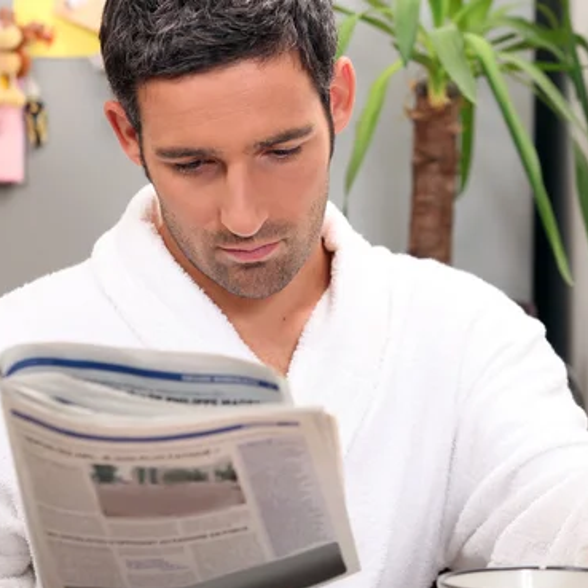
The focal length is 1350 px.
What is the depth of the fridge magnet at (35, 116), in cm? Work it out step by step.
Opposite edges: (31, 75), (38, 148)
True size: about 12.8 cm
Apparent size = sqrt((38 - 31)^2 + (148 - 75)^2) = 73 px
Depth = focal length * true size / apparent size = 1350 * 12.8 / 73 = 236.7 cm
